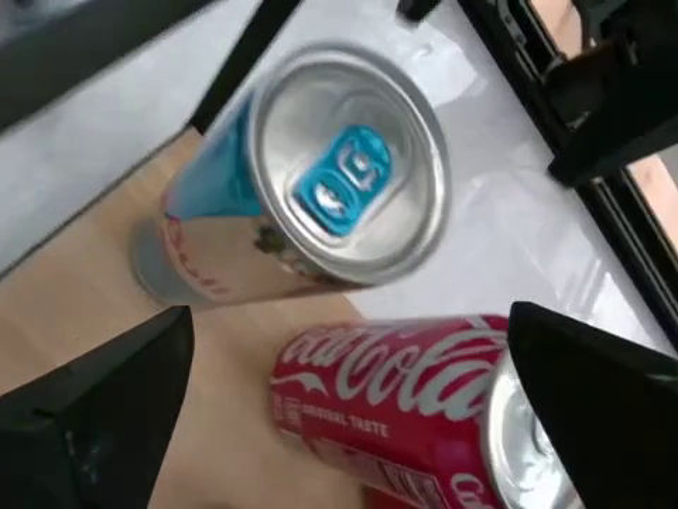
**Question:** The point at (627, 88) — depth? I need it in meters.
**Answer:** 0.149 m.

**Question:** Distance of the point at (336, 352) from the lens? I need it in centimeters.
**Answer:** 18.3 cm.

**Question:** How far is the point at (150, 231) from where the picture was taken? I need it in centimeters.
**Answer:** 19.1 cm.

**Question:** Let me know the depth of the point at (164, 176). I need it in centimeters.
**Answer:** 20.1 cm.

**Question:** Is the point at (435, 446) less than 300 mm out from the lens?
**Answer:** Yes.

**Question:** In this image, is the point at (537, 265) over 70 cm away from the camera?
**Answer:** No.

